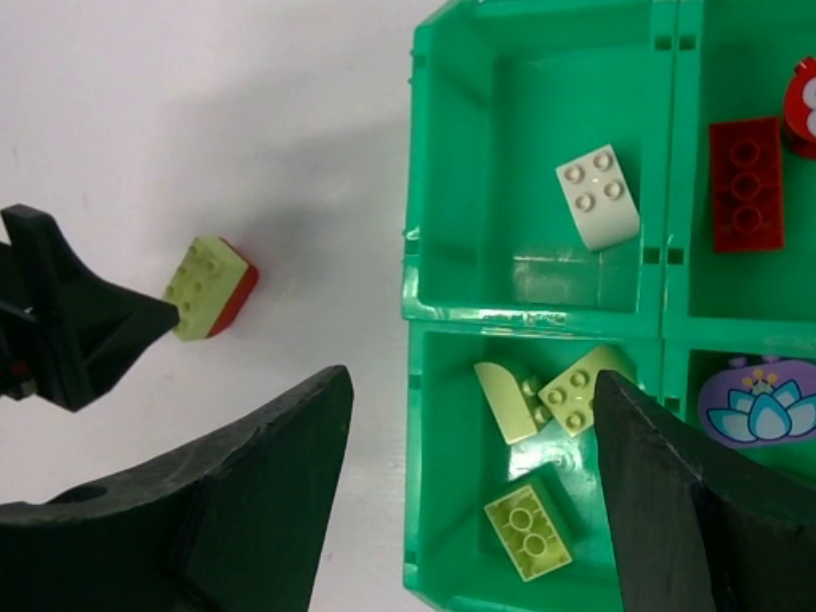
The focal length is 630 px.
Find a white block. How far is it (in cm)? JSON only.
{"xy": [595, 188], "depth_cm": 32.3}
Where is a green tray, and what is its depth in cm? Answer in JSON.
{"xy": [531, 76], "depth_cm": 35.6}
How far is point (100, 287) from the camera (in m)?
0.30
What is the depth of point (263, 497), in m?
0.10
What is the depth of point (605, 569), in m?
0.35
